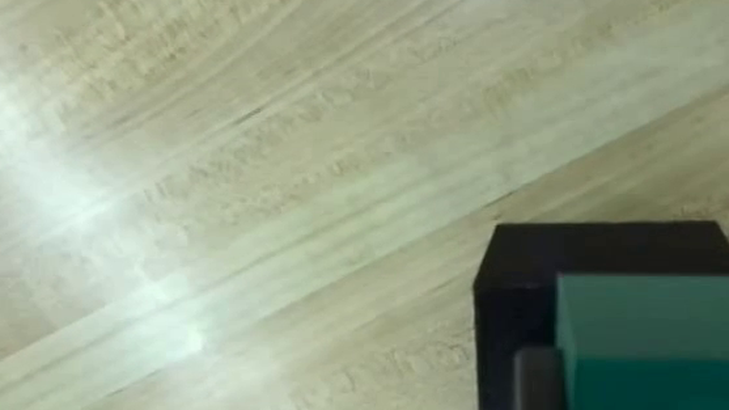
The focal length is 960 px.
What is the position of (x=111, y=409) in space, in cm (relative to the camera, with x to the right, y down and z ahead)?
(-8.3, 6.9, 33.4)

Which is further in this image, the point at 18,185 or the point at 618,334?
the point at 18,185

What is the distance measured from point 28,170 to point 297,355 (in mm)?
100

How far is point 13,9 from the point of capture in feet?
1.015

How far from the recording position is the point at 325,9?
28.8cm

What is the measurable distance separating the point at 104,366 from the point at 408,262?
11.0 centimetres

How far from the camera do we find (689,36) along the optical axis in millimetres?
265

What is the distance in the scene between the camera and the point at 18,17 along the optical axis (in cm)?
31.0

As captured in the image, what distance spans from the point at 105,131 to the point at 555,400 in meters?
0.208

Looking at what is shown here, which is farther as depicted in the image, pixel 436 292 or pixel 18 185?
pixel 18 185

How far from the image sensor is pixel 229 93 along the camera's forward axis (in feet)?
0.985

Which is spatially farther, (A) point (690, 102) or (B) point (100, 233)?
(B) point (100, 233)

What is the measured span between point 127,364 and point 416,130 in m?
0.125

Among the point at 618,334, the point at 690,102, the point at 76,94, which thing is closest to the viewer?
the point at 618,334

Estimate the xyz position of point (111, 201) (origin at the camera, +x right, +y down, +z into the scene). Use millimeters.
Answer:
(-77, 0, 317)

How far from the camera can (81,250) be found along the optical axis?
0.323m

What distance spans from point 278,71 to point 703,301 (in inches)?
6.62

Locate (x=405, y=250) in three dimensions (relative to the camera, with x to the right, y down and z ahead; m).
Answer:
(0.013, 0.014, 0.298)

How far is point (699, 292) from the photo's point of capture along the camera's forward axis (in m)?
0.166

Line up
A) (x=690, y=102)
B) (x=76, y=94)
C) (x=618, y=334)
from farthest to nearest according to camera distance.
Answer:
(x=76, y=94)
(x=690, y=102)
(x=618, y=334)

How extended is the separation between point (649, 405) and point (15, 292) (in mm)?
252

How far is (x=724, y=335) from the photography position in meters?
0.138

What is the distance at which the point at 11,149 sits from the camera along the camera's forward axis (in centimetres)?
32.0
